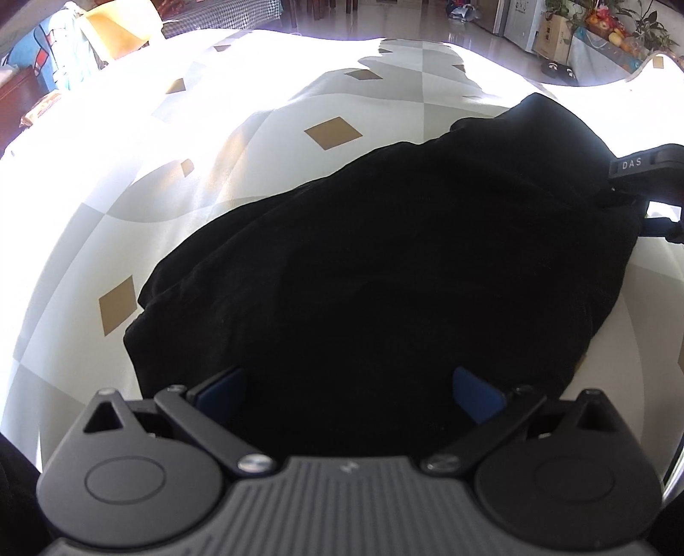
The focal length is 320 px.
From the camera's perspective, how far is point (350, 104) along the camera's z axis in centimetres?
30.7

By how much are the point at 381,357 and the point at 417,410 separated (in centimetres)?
2.8

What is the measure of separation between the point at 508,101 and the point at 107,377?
620 mm

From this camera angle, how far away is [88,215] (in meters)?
0.26

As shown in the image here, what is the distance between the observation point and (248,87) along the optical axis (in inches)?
16.81

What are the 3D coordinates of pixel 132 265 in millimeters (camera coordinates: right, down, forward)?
(-205, -28, 251)

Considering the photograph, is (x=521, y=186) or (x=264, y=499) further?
(x=521, y=186)

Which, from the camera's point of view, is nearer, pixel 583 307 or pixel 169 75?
pixel 583 307

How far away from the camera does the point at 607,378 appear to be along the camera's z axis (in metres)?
0.16

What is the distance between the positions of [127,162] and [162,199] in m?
0.11

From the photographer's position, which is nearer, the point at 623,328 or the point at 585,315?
the point at 585,315

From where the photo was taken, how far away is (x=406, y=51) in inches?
19.40

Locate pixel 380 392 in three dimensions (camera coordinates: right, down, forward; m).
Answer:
(0.013, 0.041, 0.130)

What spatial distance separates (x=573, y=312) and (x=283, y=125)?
0.30 metres

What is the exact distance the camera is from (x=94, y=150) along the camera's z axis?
29.0cm

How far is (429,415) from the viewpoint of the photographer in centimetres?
12.8

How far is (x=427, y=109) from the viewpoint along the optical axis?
0.30m
